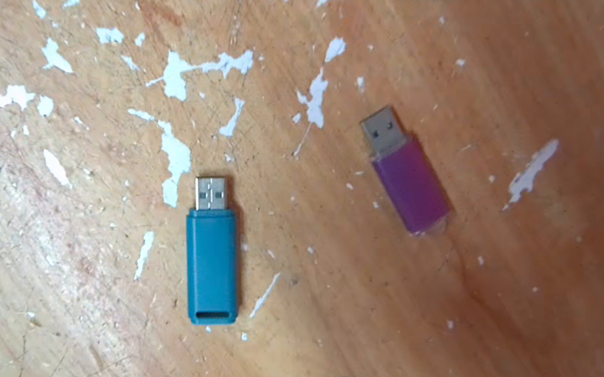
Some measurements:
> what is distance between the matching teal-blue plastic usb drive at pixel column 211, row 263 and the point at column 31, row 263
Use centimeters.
7.5 cm
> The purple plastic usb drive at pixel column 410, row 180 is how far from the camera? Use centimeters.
18.3 cm
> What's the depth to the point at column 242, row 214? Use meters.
0.180 m
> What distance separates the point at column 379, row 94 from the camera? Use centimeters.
18.4 cm
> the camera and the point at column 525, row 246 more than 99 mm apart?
yes
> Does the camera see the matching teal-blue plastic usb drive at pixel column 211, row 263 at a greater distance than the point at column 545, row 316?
no
